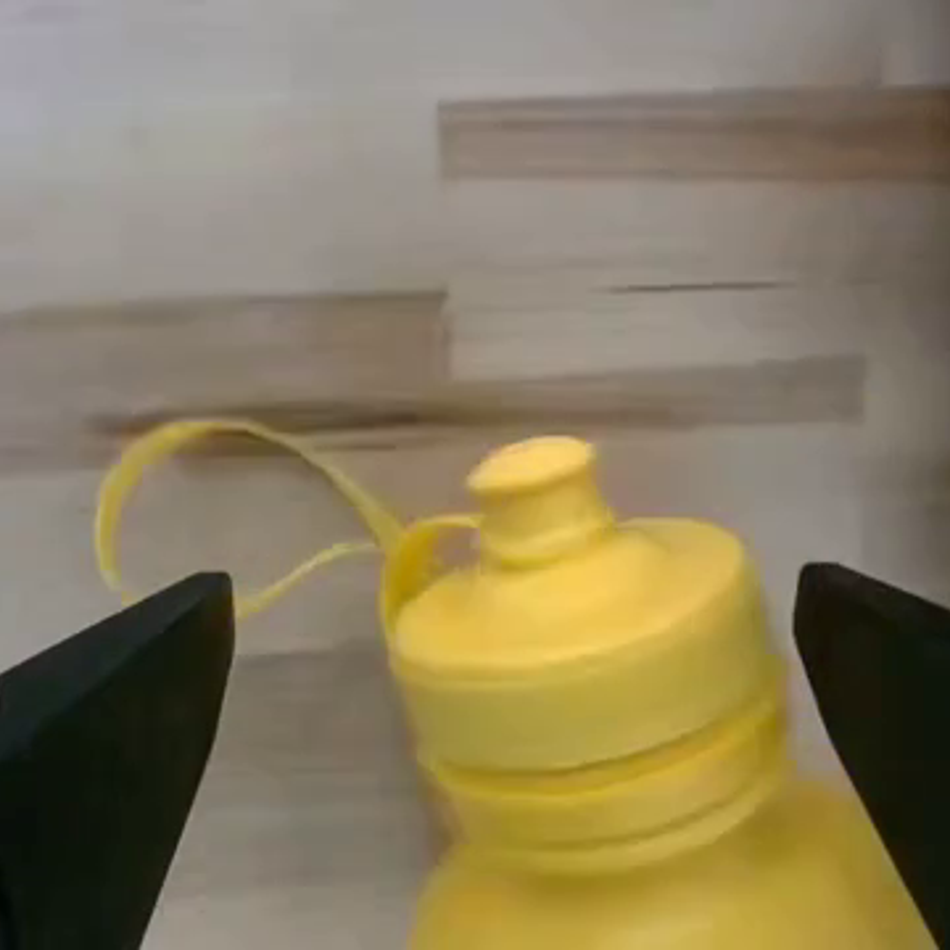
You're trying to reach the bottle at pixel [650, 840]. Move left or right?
right
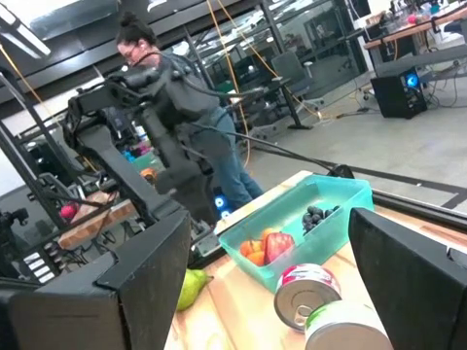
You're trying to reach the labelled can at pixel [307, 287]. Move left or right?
right
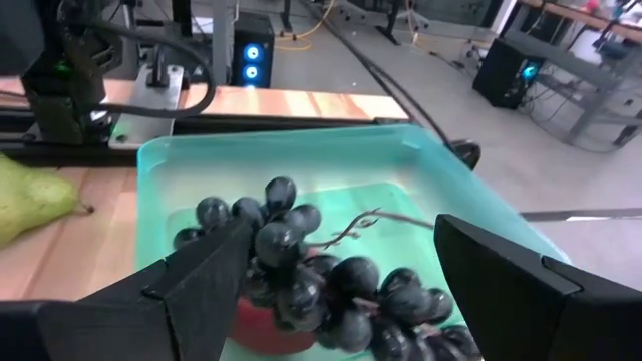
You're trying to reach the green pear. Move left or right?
left
